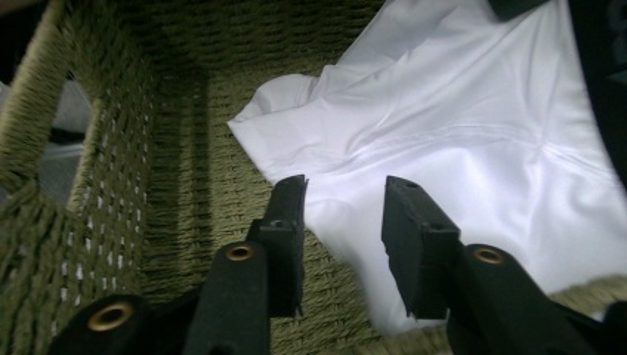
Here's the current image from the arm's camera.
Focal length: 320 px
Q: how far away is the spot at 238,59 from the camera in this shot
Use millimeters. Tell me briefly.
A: About 288 mm.
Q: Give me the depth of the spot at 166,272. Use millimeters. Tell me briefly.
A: Approximately 207 mm.
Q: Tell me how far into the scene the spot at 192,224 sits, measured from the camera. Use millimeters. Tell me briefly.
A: Depth: 223 mm.
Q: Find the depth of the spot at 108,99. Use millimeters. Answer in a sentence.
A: I'd estimate 202 mm.
